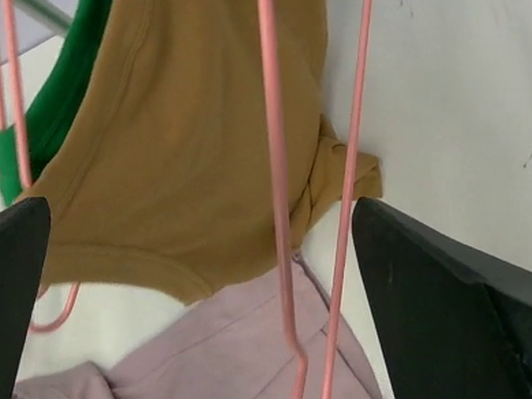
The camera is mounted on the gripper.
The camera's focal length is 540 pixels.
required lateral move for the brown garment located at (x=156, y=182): left
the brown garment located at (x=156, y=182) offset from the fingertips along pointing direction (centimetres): 11.4
